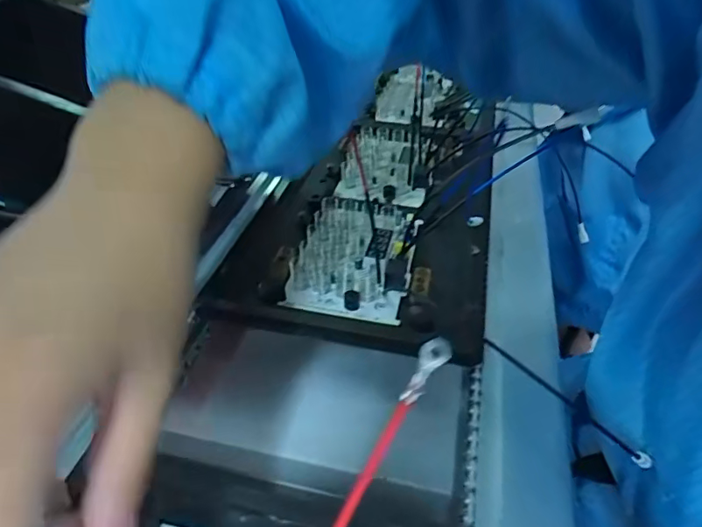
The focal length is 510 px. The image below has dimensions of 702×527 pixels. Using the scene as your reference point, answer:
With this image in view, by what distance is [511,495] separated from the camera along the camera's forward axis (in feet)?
0.84

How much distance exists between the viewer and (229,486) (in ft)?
1.41

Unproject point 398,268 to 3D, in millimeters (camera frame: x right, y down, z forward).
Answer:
(37, 4, 392)

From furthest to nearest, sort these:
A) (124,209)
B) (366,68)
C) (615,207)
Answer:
1. (615,207)
2. (366,68)
3. (124,209)

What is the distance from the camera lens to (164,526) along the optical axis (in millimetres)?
250

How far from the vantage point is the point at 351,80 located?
212 mm

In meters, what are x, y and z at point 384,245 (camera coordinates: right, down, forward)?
(0.027, -0.014, 0.406)

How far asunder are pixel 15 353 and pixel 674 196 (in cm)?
23.2

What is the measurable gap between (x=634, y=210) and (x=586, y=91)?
560mm

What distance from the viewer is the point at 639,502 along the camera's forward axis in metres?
0.29

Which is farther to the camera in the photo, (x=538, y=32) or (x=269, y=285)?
(x=269, y=285)

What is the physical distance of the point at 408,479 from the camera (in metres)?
0.38

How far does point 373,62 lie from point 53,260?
0.14 m

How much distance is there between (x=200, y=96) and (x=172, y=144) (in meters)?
0.02

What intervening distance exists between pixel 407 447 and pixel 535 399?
144 millimetres

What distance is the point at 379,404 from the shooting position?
1.356 ft

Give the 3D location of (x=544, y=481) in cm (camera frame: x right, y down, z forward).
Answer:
(9.9, 11.1, 26.1)

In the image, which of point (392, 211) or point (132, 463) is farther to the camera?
point (392, 211)

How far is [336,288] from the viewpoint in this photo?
0.39m

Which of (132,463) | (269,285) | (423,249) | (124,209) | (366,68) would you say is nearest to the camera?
(132,463)

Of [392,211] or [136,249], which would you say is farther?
[392,211]

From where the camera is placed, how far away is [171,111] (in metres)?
0.17

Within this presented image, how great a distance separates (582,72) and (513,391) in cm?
17.7
